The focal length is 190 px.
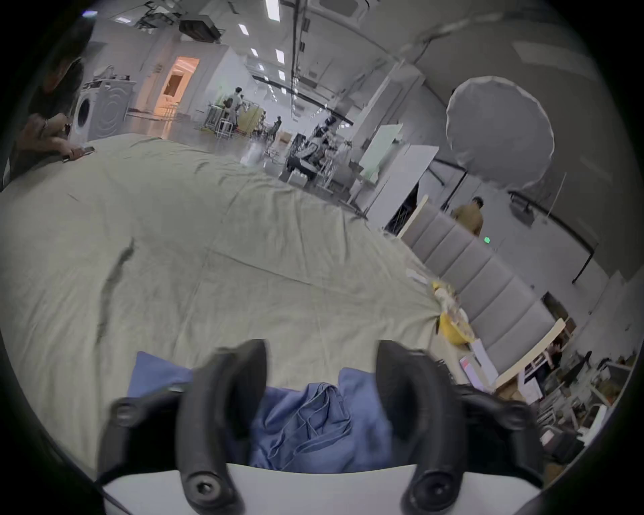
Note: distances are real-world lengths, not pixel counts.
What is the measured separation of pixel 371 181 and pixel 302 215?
3.436 meters

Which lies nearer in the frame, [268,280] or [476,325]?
[268,280]

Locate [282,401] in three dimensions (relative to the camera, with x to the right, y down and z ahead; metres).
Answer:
(-0.046, 0.167, 0.180)

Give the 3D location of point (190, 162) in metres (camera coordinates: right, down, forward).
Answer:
(-0.514, -0.373, 0.566)

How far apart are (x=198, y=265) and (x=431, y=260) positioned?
3.802ft

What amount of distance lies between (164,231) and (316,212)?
0.605 metres

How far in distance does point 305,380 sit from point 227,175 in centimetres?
73.0

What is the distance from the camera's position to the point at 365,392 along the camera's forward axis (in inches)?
9.47

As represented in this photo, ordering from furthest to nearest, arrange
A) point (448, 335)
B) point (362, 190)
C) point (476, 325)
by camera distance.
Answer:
point (362, 190), point (476, 325), point (448, 335)

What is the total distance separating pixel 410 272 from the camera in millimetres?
819

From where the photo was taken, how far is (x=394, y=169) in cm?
323.6

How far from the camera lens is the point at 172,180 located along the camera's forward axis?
0.412m

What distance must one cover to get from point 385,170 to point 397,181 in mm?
742

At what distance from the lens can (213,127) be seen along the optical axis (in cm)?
412.0

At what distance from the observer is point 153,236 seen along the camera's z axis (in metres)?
0.250

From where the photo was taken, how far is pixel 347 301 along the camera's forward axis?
1.365ft

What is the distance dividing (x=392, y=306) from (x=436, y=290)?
0.452 meters

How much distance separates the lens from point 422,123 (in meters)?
5.071

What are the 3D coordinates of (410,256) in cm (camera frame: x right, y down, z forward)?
(52.0, -0.8, 105.2)

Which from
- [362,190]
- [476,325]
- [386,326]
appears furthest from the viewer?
[362,190]

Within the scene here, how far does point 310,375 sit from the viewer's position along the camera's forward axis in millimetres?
234

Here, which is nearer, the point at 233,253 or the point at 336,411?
the point at 336,411

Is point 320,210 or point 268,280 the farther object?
point 320,210
